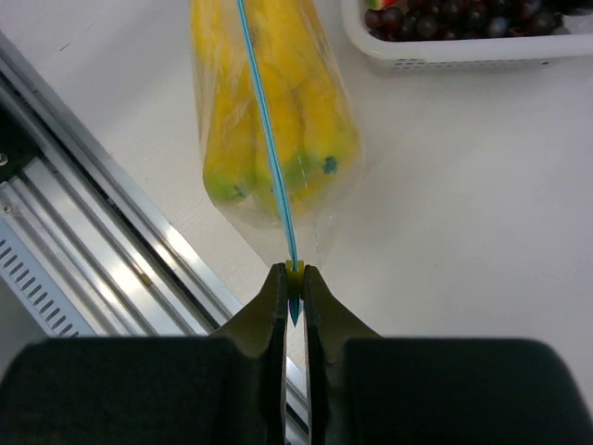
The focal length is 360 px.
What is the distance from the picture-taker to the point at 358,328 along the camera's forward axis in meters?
0.085

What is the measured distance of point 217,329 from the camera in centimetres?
8.3

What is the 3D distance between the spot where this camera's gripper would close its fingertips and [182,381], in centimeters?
11.6

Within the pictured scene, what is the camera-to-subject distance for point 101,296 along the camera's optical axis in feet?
1.237

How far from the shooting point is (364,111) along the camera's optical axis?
15.16 inches

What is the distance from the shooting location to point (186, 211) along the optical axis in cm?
38.3

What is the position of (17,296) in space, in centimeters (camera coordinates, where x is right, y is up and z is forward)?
(-30.2, -7.4, 38.3)

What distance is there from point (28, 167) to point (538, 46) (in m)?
0.506

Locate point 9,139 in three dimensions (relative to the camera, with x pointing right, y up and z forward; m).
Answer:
(-0.317, 0.095, 0.392)

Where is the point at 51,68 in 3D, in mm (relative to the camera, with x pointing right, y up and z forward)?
(-284, 181, 410)

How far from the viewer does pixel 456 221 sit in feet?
1.207

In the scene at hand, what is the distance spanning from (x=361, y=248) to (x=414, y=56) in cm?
18.1

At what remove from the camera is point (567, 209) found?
0.363 metres

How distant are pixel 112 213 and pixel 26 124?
5.74 inches

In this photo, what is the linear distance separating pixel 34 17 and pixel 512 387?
1.863 ft

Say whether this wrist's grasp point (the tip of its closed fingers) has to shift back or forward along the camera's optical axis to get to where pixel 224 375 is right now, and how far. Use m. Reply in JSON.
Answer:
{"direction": "back", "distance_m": 0.105}

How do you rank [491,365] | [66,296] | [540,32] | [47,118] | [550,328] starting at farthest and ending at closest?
1. [47,118]
2. [66,296]
3. [550,328]
4. [540,32]
5. [491,365]

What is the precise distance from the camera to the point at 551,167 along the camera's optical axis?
1.209 ft

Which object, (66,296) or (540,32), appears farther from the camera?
(66,296)

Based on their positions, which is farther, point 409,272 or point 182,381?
point 409,272

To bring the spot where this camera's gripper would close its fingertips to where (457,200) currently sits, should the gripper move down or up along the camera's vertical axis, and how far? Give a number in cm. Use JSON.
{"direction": "up", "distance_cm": 4.6}

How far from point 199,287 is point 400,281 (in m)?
0.205

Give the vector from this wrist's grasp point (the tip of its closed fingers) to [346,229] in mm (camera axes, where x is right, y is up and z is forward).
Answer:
(50, 16, 224)

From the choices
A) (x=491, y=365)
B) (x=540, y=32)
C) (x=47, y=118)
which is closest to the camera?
(x=491, y=365)

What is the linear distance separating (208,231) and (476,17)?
323 mm

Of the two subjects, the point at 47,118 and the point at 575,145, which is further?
the point at 47,118

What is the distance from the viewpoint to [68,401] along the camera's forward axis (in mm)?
31
